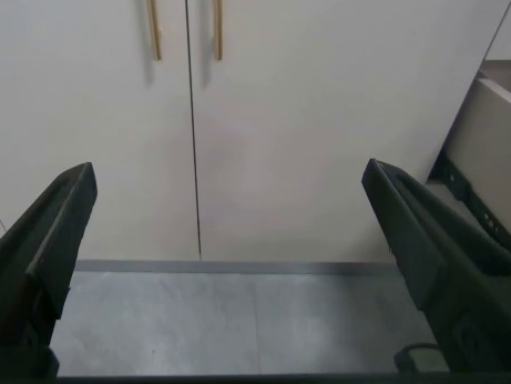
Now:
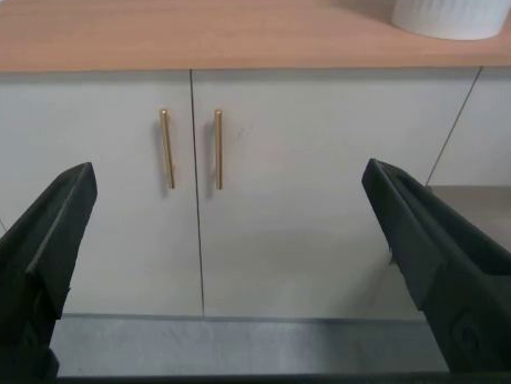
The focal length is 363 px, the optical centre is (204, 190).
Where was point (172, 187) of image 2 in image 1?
[158, 60]
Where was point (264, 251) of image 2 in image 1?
[273, 166]
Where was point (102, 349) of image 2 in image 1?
[84, 303]
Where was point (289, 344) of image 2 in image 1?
[300, 298]
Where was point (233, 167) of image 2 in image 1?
[235, 33]
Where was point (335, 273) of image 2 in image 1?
[357, 199]
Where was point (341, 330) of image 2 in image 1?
[360, 282]
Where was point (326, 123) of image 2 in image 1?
out of view
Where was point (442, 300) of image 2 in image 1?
on the gripper
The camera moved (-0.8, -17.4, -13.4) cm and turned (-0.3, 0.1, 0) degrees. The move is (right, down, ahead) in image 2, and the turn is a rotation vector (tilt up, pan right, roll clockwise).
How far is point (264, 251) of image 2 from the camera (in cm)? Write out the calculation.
Match in image 1: (273, 166)
Lens distortion: small
With the camera's turn undone = (273, 166) rotated by (0.3, -0.1, 0) degrees = (272, 164)
Shift in y = 164 - 251 = -87 px
Pixels from centre = 164 - 190 = -26 px
Depth = (focal length · move down - pixels from centre · move ahead) / shift = (363 · (-17.4) - (-26) · (-13.4)) / (-87) = (-6316.2 - 348.4) / (-87) = -6664.6 / (-87) = 76.6 cm
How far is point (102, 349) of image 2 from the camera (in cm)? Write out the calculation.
Match in image 1: (84, 303)
Lens distortion: small
With the camera's turn undone = (84, 303) rotated by (0.3, -0.1, 0) degrees = (83, 301)
Shift in y = 301 - 349 = -48 px
Pixels from centre = 301 - 190 = 111 px
Depth = (focal length · move down - pixels from centre · move ahead) / shift = (363 · (-17.4) - 111 · (-13.4)) / (-48) = (-6316.2 - (-1487.4)) / (-48) = -4828.8 / (-48) = 100.6 cm
